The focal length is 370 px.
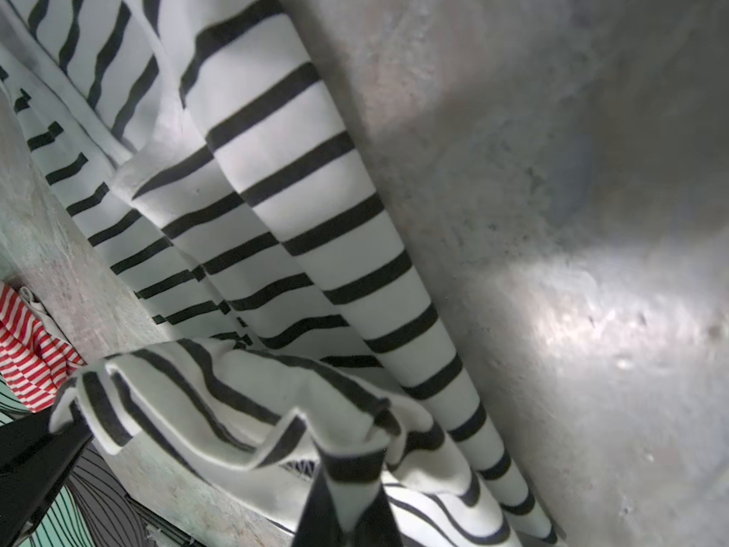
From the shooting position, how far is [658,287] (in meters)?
0.087

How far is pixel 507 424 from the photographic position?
0.423 ft

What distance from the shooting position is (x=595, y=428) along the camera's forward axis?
113mm

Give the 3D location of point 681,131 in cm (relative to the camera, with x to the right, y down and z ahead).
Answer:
(6.0, -2.5, 7.3)

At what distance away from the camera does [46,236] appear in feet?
0.878

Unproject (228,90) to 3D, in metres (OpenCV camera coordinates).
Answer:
(-0.034, -0.043, 0.089)

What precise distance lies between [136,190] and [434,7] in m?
0.112

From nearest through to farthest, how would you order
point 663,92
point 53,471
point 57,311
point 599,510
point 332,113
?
point 663,92
point 332,113
point 599,510
point 53,471
point 57,311

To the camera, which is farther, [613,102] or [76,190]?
[76,190]

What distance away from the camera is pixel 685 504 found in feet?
0.362

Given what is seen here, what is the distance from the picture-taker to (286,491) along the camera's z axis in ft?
0.257

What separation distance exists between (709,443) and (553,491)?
0.166ft

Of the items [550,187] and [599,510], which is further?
[599,510]

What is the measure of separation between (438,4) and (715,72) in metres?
0.052

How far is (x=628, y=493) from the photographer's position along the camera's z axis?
4.65 inches

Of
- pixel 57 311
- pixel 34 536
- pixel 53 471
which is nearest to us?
pixel 53 471

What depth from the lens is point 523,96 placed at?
0.082 m

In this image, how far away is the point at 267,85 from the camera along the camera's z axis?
89mm

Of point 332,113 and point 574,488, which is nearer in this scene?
point 332,113

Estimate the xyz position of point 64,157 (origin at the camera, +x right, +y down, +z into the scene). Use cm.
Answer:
(-14.6, -5.3, 16.8)

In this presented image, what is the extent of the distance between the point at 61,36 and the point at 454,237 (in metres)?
0.172

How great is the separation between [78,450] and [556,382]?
220mm

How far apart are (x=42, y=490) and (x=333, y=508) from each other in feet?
0.540
